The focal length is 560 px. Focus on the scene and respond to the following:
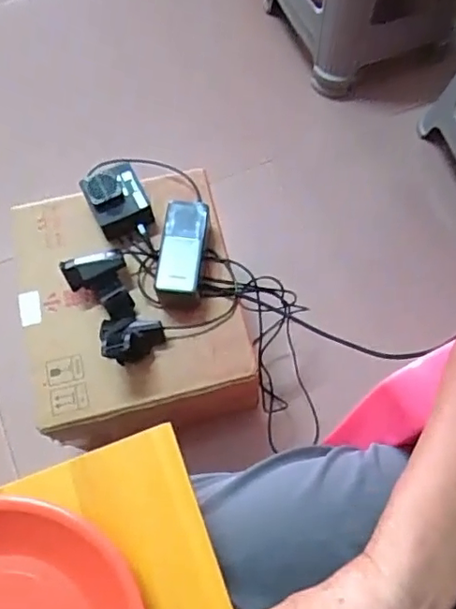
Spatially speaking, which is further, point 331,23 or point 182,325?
point 331,23

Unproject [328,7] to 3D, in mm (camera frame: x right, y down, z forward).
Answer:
(172, -510, 948)

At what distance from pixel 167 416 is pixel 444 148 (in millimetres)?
736

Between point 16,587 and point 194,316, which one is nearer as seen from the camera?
point 16,587

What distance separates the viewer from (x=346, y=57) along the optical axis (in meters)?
1.05

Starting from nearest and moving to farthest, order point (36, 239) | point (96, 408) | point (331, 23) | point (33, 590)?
point (33, 590) → point (96, 408) → point (36, 239) → point (331, 23)

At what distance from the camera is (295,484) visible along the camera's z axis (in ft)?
1.47

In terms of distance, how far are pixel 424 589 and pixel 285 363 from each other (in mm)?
643

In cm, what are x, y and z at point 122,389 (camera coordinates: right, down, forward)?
(-12.8, 10.3, 69.1)

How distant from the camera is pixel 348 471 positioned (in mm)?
462

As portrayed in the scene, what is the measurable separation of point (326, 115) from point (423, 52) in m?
0.24

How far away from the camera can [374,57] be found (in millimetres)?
1069

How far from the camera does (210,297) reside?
2.385 ft

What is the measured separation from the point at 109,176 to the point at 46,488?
453 millimetres

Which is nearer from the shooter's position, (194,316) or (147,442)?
(147,442)

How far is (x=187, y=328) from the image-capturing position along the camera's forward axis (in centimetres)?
71.1

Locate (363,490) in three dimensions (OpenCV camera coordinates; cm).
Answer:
(11.2, 15.3, 45.3)

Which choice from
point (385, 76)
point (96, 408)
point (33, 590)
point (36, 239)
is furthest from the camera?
point (385, 76)

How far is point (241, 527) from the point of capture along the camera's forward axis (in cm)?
42.2

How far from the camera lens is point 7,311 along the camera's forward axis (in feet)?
3.03

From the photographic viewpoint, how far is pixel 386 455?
1.553 feet

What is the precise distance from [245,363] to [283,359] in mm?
236

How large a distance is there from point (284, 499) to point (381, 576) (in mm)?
162
